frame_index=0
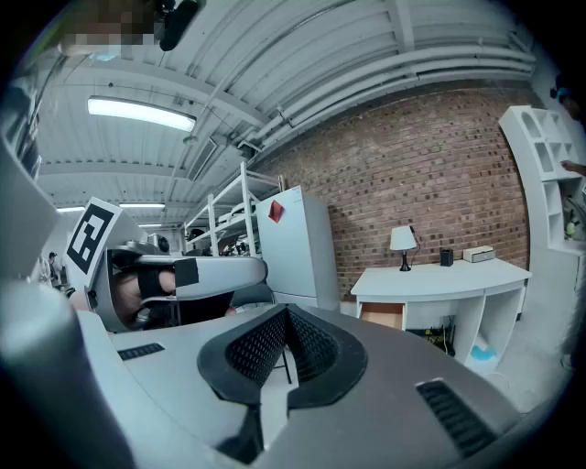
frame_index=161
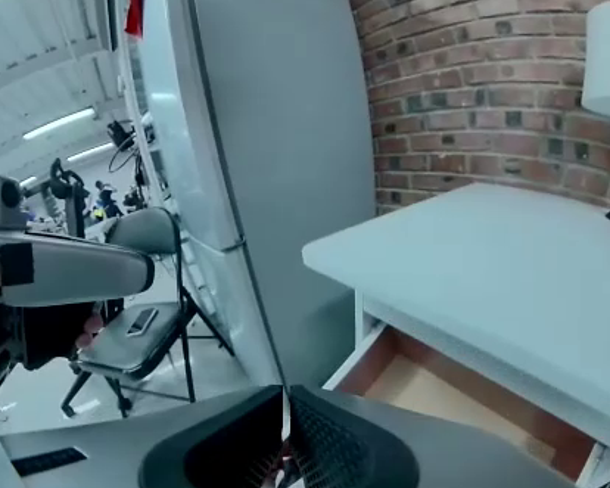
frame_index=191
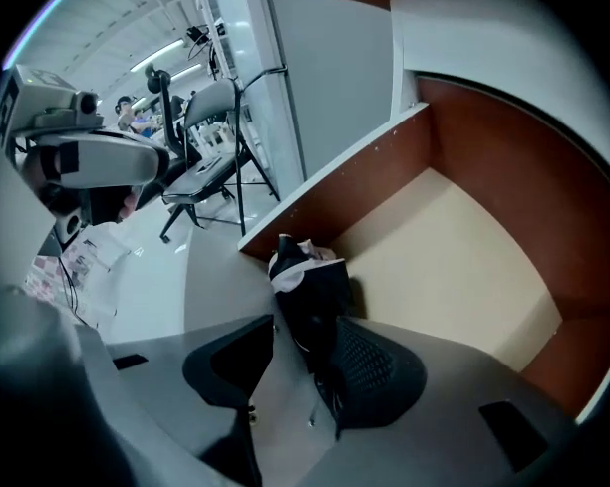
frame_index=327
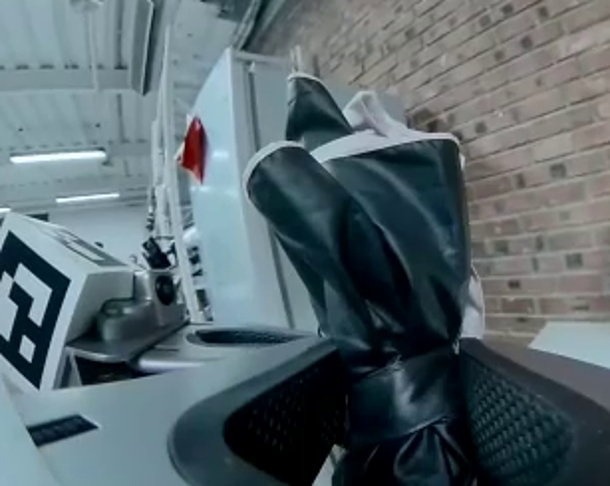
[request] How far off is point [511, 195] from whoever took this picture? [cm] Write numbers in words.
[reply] Sixty-six centimetres
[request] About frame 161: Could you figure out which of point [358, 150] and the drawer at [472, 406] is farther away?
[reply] Point [358, 150]
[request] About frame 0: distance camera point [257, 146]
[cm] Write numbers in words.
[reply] One hundred seventy-eight centimetres
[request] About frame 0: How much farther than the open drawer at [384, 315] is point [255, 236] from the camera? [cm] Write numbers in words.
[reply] Seventy-nine centimetres
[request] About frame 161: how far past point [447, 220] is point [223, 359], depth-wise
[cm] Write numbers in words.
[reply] Sixty-nine centimetres
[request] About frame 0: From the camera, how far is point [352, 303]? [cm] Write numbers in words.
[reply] One hundred thirty-five centimetres
